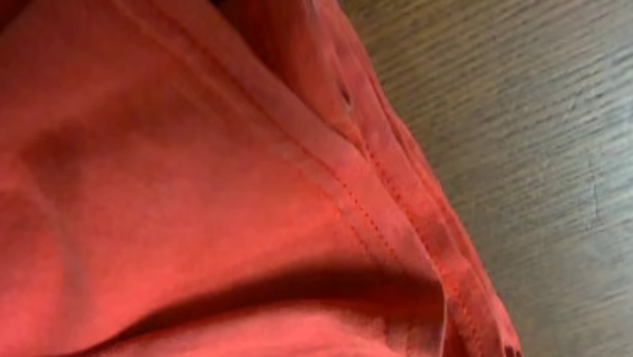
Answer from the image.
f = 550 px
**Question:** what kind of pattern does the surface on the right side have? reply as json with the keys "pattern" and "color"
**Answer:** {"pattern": "wood grain", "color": "brown"}

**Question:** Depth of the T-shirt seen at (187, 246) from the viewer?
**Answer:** 16.7 cm

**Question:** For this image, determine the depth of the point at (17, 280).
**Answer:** 17.6 cm

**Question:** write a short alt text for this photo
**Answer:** red stitched fabric on a wooden surface

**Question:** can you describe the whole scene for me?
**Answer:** a piece of red fabric fills most of the view, with folds and stitched seams running along its edge. it's lying on a brown wood-grain surface, which shows on the right. the shot is close up and a bit blurry.

